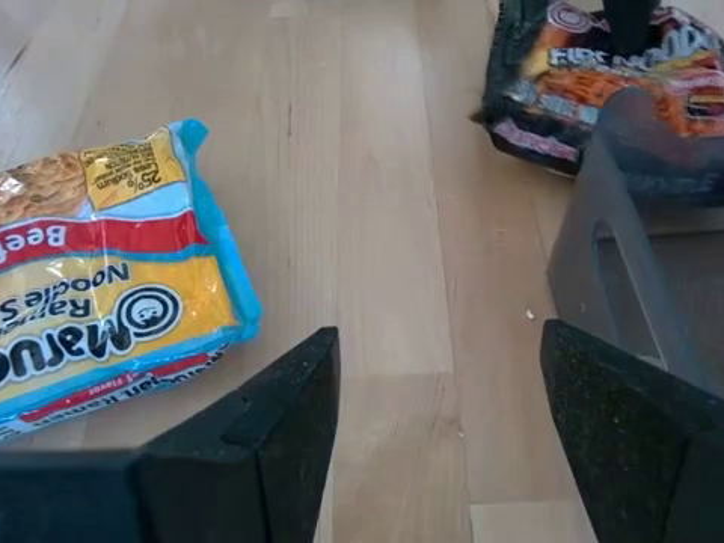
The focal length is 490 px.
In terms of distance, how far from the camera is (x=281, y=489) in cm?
6.7

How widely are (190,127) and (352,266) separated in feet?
0.326

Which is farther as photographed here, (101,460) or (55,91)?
(55,91)

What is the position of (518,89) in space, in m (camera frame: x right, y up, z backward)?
(0.072, 0.084, -0.223)

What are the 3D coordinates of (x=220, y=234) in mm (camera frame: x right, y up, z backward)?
(-57, 15, -202)

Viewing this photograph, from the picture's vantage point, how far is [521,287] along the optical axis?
0.214 meters

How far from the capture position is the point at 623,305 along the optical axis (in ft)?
0.501

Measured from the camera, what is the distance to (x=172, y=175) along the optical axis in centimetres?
20.9

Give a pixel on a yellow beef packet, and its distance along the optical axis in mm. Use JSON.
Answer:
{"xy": [47, 279], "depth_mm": 190}

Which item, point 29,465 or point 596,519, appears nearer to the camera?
point 29,465

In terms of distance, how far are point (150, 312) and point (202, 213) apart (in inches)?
1.85

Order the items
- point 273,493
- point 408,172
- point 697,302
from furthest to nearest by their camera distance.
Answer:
point 408,172, point 697,302, point 273,493

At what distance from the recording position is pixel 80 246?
19.6cm

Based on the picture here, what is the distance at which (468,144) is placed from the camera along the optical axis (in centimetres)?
25.9

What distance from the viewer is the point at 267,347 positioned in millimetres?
202

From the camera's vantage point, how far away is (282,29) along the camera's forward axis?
12.26 inches

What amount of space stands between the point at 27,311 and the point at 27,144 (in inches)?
4.92

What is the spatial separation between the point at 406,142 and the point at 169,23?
0.179 metres
